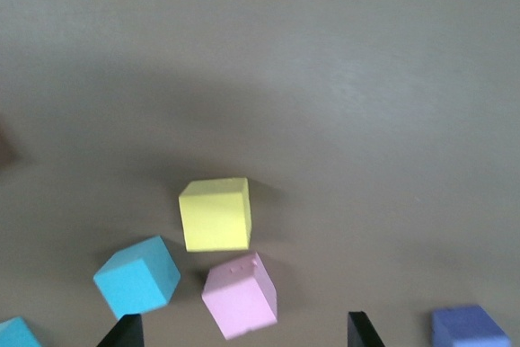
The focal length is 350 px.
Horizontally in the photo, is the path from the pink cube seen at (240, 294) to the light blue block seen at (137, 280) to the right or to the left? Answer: left
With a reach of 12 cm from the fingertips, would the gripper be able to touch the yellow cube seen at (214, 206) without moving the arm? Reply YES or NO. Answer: NO
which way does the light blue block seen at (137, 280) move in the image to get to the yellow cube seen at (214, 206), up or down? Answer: up
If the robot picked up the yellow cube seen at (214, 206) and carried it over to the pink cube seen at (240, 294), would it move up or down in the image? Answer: down
